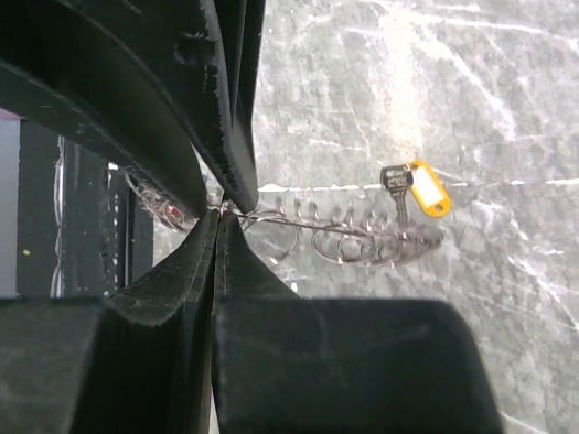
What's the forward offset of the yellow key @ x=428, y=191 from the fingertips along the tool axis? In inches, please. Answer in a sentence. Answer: The forward offset of the yellow key @ x=428, y=191 from the gripper's fingertips along the gripper's pointing direction is 5.1 in.
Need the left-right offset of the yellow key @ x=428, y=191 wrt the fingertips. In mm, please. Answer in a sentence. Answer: In the left-right direction, the yellow key @ x=428, y=191 is displaced from the claw by 162 mm right.
